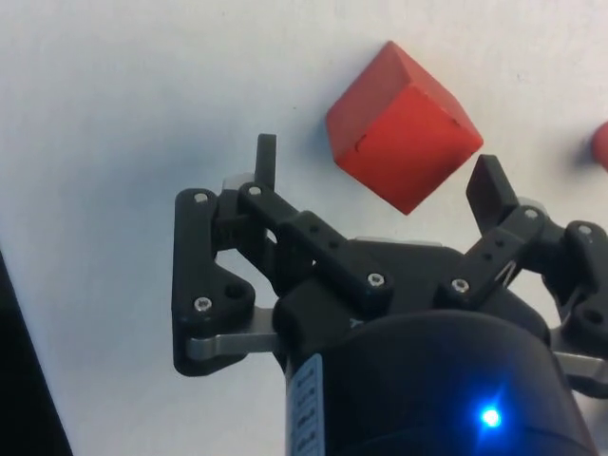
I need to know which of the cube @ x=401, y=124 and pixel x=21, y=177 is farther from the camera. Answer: It's pixel x=21, y=177.
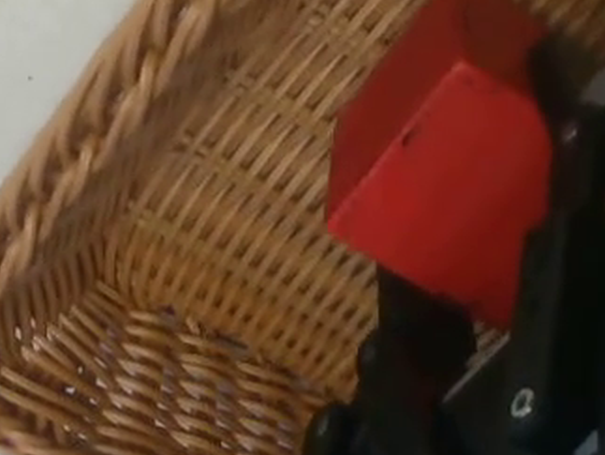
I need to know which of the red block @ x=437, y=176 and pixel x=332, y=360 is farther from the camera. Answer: It's pixel x=332, y=360.
